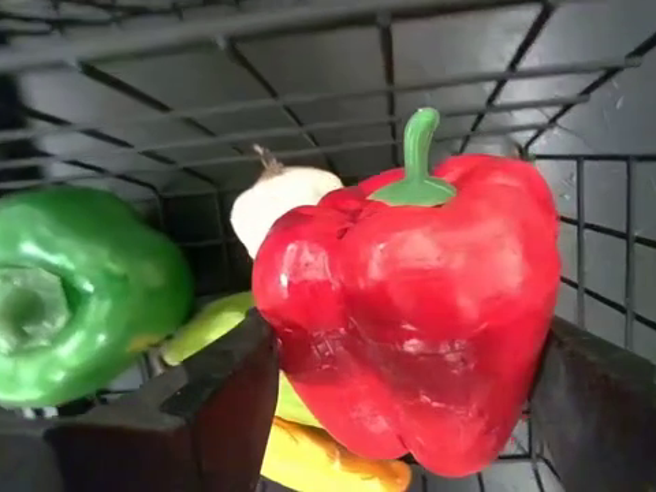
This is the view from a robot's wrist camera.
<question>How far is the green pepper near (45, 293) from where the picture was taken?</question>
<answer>0.149 m.</answer>
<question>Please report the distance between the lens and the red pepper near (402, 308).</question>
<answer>0.079 m.</answer>
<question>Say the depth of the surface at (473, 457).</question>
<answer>0.098 m.</answer>
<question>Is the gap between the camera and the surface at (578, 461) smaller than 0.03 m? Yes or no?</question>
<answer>No.</answer>
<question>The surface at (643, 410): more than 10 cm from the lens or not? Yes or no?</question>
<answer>No.</answer>
